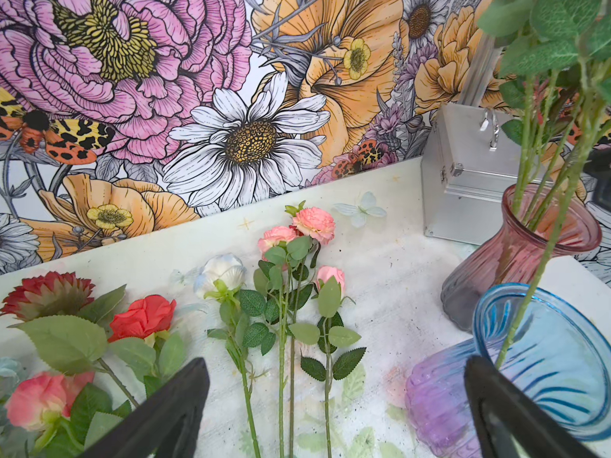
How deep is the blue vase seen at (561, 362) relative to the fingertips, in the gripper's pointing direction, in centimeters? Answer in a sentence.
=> The gripper's remaining advance to be level with the blue vase seen at (561, 362) is 7.9 centimeters.
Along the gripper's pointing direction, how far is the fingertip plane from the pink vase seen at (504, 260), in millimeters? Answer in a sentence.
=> Along where the gripper points, the separation between its tips and the pink vase seen at (504, 260) is 215 millimeters.
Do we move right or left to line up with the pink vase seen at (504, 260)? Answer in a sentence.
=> To reach the pink vase seen at (504, 260), the hand has to go right.
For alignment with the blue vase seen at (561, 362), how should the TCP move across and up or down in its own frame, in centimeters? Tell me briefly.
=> You'd move 17.9 centimeters to the right and 10.0 centimeters down.
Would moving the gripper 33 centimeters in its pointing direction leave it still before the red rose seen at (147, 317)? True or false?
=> False
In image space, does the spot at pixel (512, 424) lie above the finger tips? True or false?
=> False.
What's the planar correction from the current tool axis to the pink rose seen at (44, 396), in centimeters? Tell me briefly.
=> Move 33.0 centimeters to the left and 20.3 centimeters down.
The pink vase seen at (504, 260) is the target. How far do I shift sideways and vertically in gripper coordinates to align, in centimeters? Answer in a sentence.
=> It's 20.9 centimeters to the right and 9.9 centimeters down in the gripper's frame.
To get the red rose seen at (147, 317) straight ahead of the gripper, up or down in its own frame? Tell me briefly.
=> The gripper should go down.
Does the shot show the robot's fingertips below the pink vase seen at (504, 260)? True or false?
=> True.
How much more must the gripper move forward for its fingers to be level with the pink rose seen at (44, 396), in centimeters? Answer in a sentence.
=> Ignoring sideways offset, the pink rose seen at (44, 396) is ahead of the fingertips along the approach axis by 11.7 centimeters.
